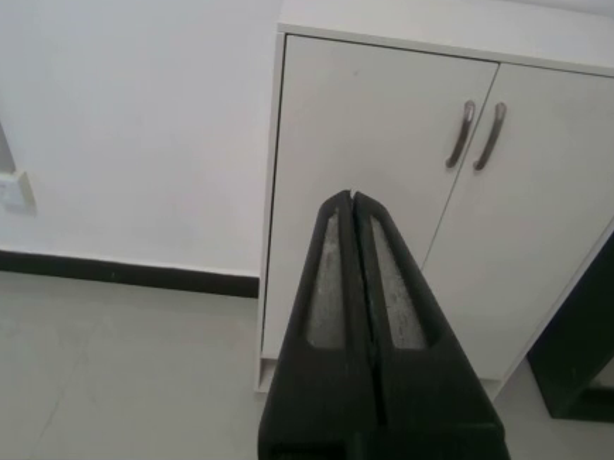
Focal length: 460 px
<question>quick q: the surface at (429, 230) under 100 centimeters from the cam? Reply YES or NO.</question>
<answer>YES</answer>
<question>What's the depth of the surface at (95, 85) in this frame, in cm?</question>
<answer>~77.4 centimeters</answer>
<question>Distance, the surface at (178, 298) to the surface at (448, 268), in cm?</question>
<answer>~64.0 centimeters</answer>
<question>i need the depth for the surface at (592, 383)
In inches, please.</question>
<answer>~32.6 inches</answer>
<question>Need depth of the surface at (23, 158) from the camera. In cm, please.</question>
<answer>~87.2 centimeters</answer>
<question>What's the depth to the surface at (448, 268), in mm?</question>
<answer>~667 millimeters</answer>
